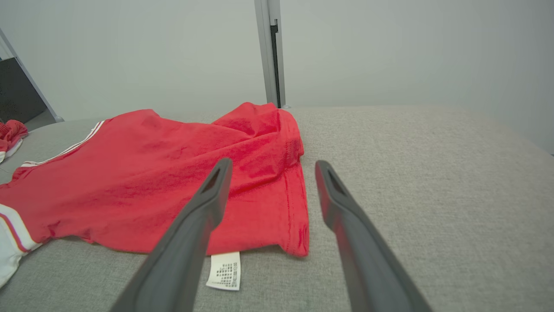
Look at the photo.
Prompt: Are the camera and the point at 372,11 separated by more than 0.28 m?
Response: yes

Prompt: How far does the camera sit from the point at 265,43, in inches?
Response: about 24.6 in

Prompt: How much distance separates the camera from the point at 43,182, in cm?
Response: about 27.5 cm

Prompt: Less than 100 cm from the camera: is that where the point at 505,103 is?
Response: yes

